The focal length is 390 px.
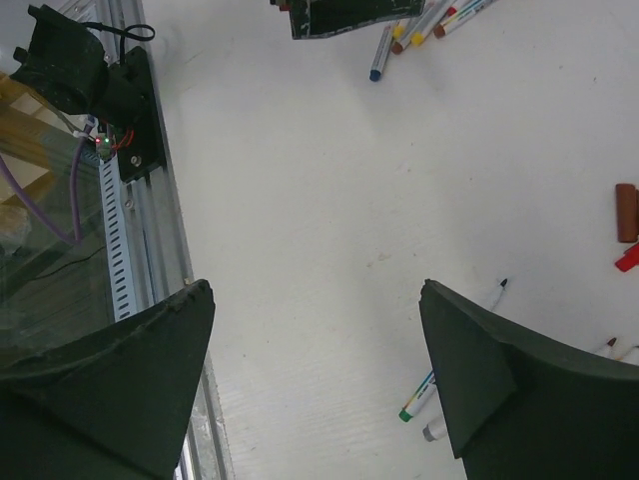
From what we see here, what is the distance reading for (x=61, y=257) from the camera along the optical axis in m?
0.546

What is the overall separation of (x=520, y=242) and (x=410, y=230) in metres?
0.086

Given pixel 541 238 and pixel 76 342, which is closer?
pixel 76 342

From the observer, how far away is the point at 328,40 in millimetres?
417

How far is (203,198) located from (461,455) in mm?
392

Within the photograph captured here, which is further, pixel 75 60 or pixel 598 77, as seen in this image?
pixel 75 60

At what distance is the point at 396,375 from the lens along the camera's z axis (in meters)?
0.318

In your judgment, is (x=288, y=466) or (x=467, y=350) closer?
(x=467, y=350)

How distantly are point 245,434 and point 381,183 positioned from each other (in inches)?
10.47

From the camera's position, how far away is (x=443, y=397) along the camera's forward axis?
12.2 cm

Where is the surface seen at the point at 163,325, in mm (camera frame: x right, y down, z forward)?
(-41, 22, 102)

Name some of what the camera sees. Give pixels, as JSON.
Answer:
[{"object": "brown cap", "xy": [626, 212]}]

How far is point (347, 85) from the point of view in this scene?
1.296ft

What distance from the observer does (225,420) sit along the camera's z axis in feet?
1.223

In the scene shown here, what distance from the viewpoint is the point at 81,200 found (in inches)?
21.33

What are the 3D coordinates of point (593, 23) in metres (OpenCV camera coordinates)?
(0.221, -0.177, 0.312)

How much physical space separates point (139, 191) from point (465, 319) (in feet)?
1.569

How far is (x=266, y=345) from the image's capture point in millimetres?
371
